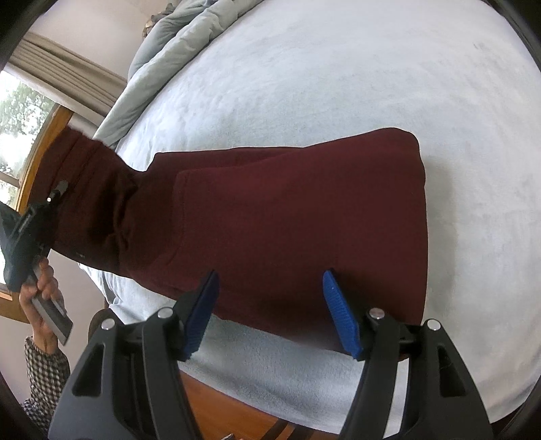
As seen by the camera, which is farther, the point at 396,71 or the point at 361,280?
the point at 396,71

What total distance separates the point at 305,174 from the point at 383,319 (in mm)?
107

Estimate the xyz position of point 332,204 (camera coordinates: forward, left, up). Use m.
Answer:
(0.130, -0.040, 0.012)

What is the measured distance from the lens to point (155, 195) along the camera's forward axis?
0.215 meters

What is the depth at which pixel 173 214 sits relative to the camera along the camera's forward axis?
196 millimetres

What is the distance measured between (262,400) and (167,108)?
24.89 inches

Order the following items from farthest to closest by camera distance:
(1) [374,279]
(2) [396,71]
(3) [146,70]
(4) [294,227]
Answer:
1. (3) [146,70]
2. (2) [396,71]
3. (4) [294,227]
4. (1) [374,279]

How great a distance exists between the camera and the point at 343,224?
0.124m

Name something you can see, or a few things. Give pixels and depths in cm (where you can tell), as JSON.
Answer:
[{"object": "grey duvet", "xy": [175, 43]}, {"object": "maroon pants", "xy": [287, 216], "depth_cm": 14.2}, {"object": "checked sleeve", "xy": [44, 372]}, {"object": "bed", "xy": [338, 67], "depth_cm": 22.5}]

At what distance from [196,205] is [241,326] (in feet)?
0.395

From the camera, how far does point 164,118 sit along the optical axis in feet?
1.442

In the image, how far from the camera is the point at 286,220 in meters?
0.142

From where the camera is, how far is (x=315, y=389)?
128 mm

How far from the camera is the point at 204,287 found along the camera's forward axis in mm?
93

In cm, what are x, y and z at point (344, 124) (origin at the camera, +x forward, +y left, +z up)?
(19.5, -7.8, 10.6)

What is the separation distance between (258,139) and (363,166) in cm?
15.8

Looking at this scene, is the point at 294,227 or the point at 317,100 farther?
the point at 317,100

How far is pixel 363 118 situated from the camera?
0.185m
